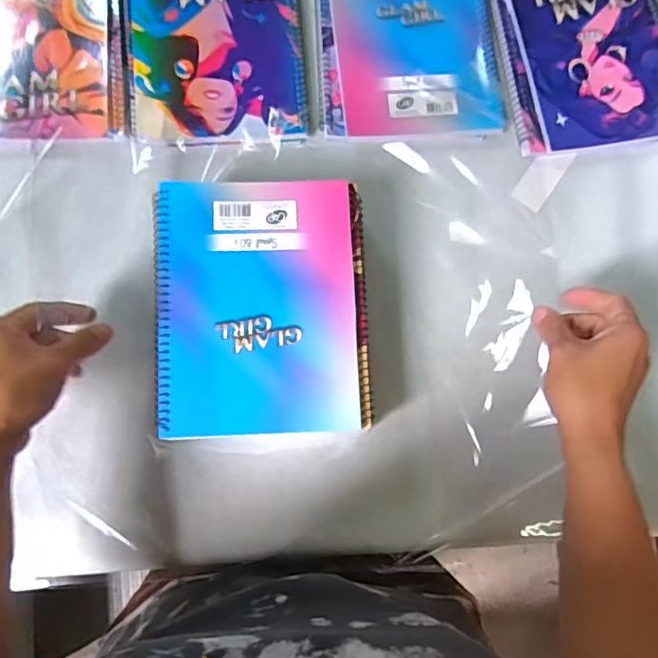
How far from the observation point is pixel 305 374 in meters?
0.41

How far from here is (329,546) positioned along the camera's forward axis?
43.4 centimetres

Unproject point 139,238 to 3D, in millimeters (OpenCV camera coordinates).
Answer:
(-163, -76, 493)

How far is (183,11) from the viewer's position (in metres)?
0.54

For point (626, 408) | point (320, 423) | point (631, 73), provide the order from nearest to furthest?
point (626, 408) → point (320, 423) → point (631, 73)

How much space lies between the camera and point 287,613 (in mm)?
304

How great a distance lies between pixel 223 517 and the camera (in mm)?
438

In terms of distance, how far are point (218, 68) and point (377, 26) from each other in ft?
0.50

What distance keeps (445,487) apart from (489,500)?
39mm

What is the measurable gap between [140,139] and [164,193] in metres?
0.10

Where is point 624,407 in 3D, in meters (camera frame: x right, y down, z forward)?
(0.191, 0.051, 0.349)

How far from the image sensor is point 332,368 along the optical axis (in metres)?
0.41

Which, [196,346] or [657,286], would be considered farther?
[657,286]

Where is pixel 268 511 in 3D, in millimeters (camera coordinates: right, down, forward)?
(-49, 150, 441)

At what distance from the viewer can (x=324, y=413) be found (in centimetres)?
40.5

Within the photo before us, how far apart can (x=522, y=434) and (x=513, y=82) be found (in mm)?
331

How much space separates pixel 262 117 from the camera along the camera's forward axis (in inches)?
20.35

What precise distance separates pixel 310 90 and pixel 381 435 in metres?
0.32

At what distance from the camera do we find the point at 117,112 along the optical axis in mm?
512

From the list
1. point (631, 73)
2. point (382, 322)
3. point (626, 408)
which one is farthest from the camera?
point (631, 73)

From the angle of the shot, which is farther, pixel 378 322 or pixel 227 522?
pixel 378 322

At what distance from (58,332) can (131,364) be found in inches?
2.92

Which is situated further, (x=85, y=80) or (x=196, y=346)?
(x=85, y=80)
